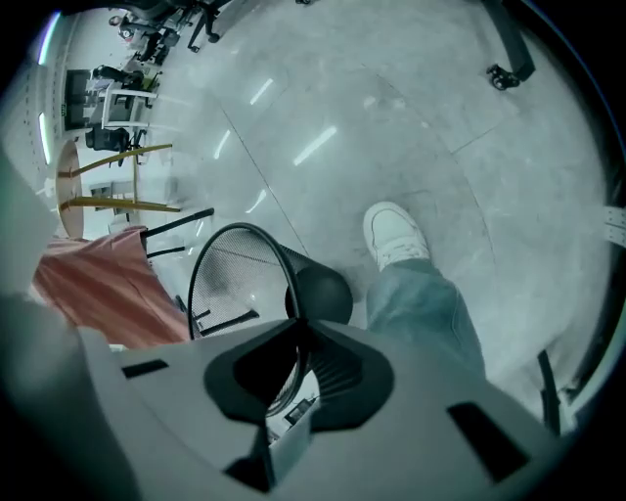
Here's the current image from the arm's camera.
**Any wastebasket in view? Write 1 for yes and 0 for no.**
1

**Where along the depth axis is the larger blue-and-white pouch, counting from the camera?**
I can't find the larger blue-and-white pouch in this picture.

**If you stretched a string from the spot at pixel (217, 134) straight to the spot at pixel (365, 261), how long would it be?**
Around 0.704 m

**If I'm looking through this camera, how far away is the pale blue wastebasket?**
I can't spot any pale blue wastebasket.

